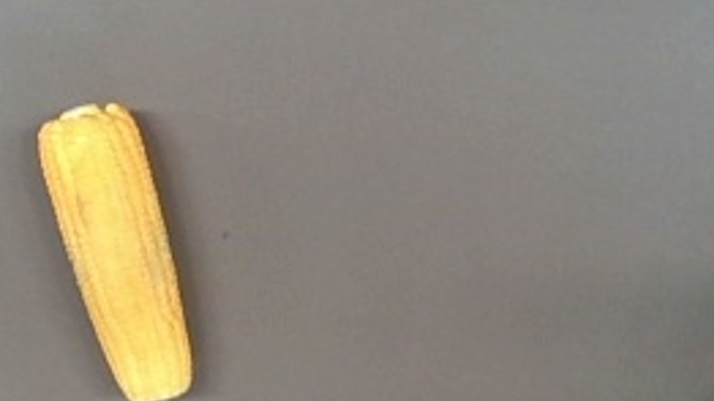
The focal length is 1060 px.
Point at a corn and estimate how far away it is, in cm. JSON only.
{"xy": [94, 145], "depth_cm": 51.4}
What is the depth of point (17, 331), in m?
0.58
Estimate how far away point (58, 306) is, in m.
0.57
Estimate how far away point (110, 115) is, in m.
0.52
